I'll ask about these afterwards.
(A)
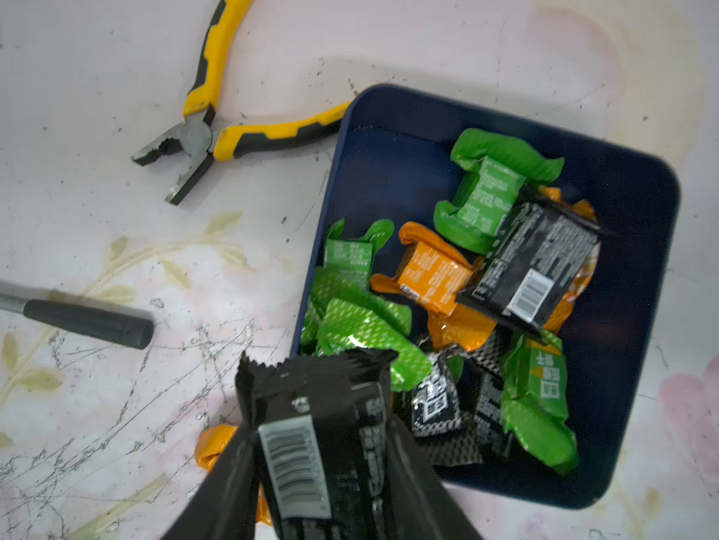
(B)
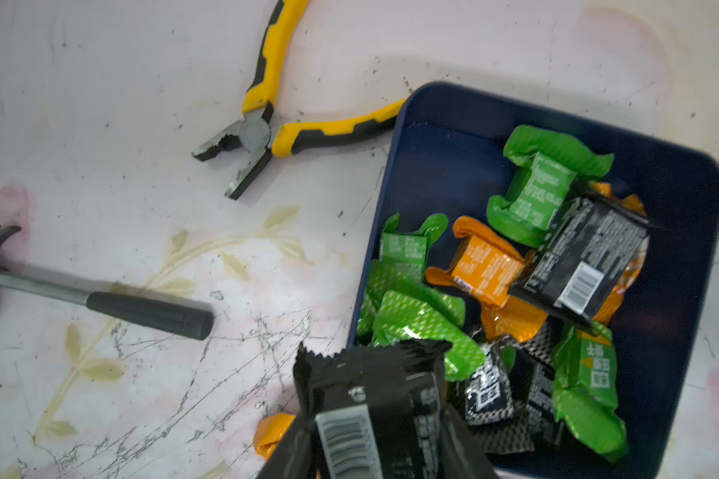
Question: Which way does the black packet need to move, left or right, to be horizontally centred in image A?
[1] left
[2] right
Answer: [1]

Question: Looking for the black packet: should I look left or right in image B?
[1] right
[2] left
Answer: [1]

